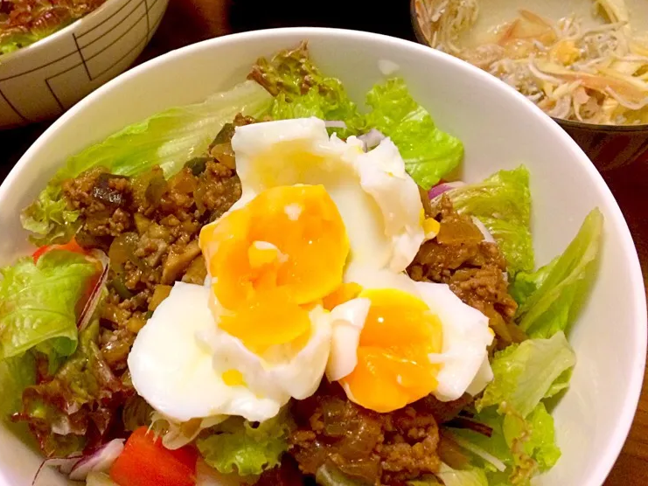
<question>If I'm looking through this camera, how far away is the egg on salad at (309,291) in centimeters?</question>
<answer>~27.2cm</answer>
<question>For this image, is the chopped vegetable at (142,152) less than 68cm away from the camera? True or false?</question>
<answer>True</answer>
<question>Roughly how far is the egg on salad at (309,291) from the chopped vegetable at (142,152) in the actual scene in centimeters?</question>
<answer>~8.1cm</answer>
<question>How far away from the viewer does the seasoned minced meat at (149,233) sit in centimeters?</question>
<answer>~30.0cm</answer>
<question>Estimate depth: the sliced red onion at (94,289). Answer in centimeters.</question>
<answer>~30.6cm</answer>
